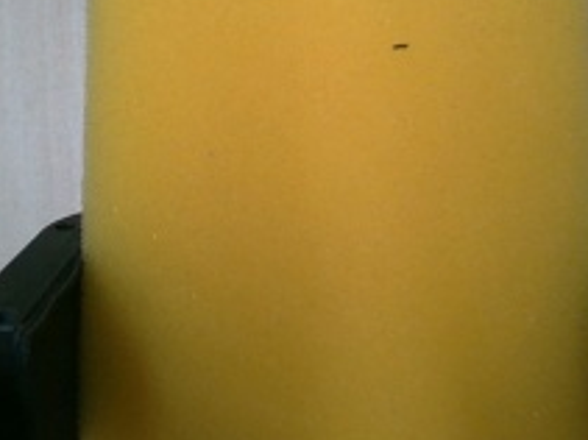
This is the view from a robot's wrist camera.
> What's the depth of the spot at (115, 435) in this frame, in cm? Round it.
8 centimetres
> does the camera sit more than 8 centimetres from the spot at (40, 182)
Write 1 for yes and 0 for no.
1
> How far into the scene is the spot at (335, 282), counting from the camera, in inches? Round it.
3 inches
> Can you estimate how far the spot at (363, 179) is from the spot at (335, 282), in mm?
13 millimetres
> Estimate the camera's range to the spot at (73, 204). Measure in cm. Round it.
18 centimetres
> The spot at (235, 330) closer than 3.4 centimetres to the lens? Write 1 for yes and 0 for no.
0
